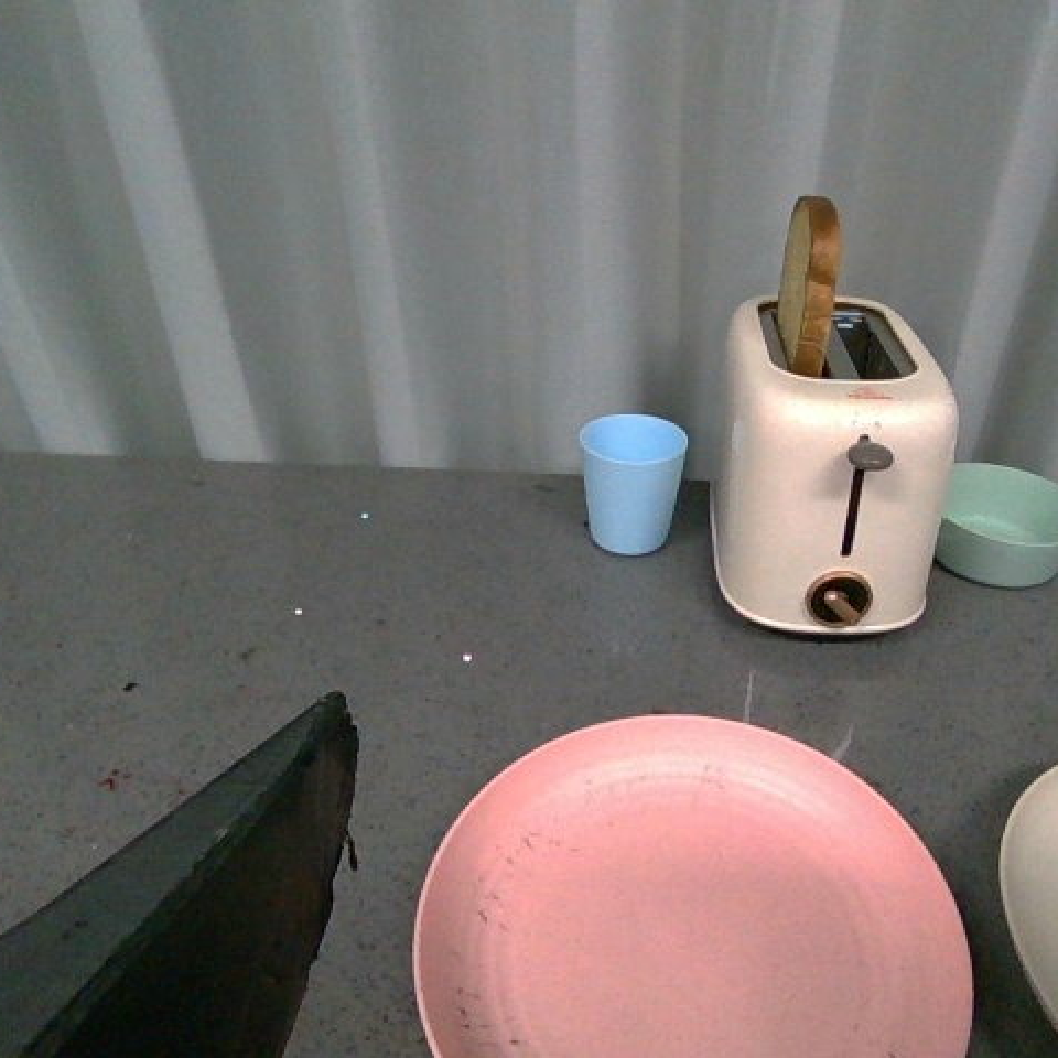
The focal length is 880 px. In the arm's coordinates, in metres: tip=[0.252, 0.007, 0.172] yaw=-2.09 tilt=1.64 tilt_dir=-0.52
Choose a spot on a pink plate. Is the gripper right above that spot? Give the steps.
Pink plate: pixel (693, 893)
Going straight down, the gripper lands: below the picture
Error right in the picture ~ 0.024 m
Error up in the picture ~ 0.206 m
Picture right, in the arm's axes = (cos(yaw), sin(yaw)) = (cos(-2.09), sin(-2.09)) = (-0.496, -0.868)
Picture up, in the arm's axes = (-sin(yaw), cos(yaw)) = (0.868, -0.496)
Move = error right * picture right + error up * picture up = 0.024 * (-0.496, -0.868) + 0.206 * (0.868, -0.496) = (0.167, -0.123) m
Goal = tip + move = (0.252, 0.007) + (0.167, -0.123) = (0.419, -0.116) m
Length of the move = sqrt(0.167**2 + (-0.123)**2) = 0.207 m
Lined up (within 0.02 m)? 0.207 >= 0.02, so no
